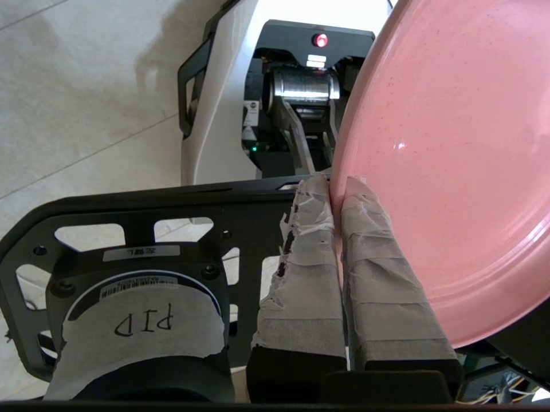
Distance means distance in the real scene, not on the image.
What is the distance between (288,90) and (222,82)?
0.529ft

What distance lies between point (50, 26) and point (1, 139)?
0.305 meters

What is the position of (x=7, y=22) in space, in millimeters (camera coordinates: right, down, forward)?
(-572, -395, 836)

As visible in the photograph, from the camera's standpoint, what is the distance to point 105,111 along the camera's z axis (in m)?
0.977

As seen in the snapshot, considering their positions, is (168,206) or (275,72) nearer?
(168,206)

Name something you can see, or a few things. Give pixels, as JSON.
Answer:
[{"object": "pink plate", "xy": [486, 160]}]

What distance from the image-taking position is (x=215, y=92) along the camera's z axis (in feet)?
2.562

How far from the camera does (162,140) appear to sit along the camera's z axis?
1.053m

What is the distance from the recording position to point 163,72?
96.8cm

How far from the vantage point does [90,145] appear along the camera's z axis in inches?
39.75

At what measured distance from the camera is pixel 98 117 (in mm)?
979

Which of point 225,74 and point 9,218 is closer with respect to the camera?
point 225,74

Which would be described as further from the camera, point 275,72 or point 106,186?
point 106,186

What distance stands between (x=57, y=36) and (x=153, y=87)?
0.223 m

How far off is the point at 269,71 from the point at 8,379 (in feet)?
4.452

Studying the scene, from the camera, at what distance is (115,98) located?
0.968 metres

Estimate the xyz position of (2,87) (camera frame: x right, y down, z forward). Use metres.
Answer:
(-0.624, -0.271, 0.893)

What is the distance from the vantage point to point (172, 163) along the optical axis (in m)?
1.093
